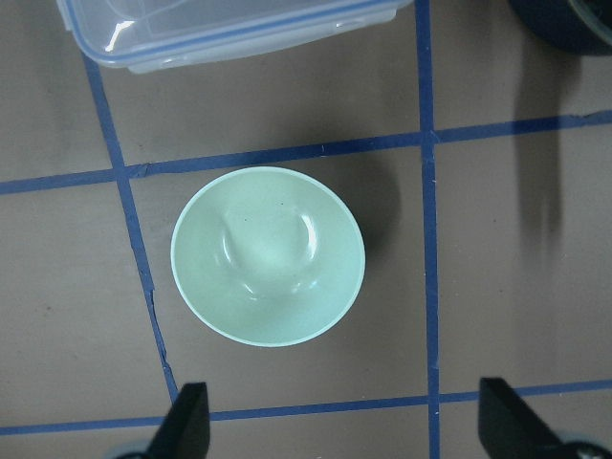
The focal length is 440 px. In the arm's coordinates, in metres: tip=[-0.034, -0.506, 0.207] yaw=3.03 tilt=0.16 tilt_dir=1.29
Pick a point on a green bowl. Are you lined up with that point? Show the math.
Green bowl: pixel (269, 253)
Spot straight below the gripper: (330, 239)
Gap right in the image ≈ -0.050 m
Gap up in the image ≈ -0.019 m
Image right, in the arm's axes = (cos(yaw), sin(yaw)) = (cos(3.03), sin(3.03)) = (-0.994, 0.111)
Image up, in the arm's axes = (-sin(yaw), cos(yaw)) = (-0.111, -0.994)
Move = gap right · image right + gap up · image up = -0.050 · (-0.994, 0.111) + (-0.019) · (-0.111, -0.994) = (0.052, 0.013) m
New position = tip + move = (-0.034, -0.506) + (0.052, 0.013) = (0.018, -0.493) m
Length of the move = √(0.052² + 0.013²) = 0.054 m
Lined up (within 0.02 m)? 0.054 ≥ 0.02, so no
